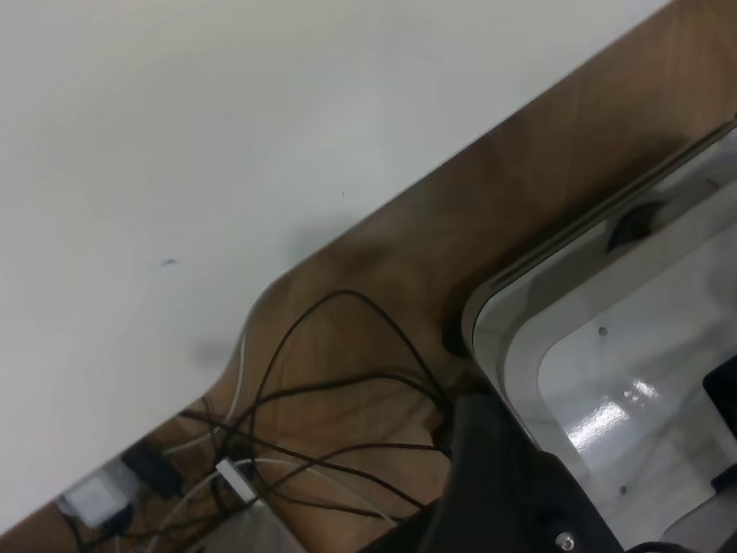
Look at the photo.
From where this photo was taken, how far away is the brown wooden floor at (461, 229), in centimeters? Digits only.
136.6

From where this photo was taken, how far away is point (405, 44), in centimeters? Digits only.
29.8

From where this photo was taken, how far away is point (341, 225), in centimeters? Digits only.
29.9

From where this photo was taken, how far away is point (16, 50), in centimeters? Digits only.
29.3

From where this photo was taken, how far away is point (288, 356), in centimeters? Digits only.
139.7

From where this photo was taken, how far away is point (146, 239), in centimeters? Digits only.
29.9

